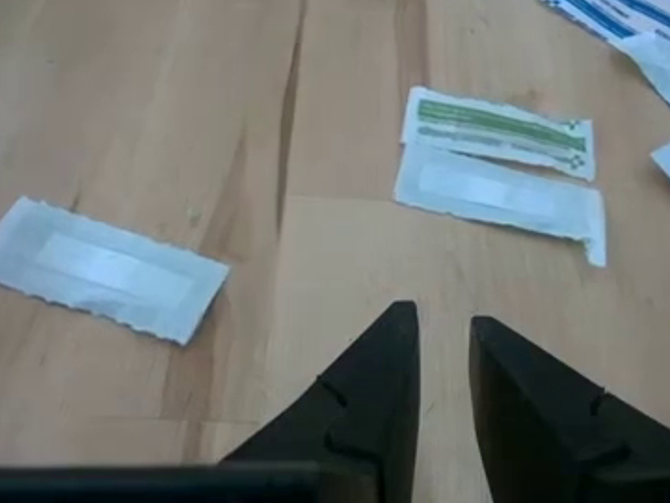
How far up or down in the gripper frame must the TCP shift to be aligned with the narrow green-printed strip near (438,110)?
27 mm up
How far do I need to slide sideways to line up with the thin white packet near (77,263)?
89 mm left
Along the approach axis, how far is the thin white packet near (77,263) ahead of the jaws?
44 mm
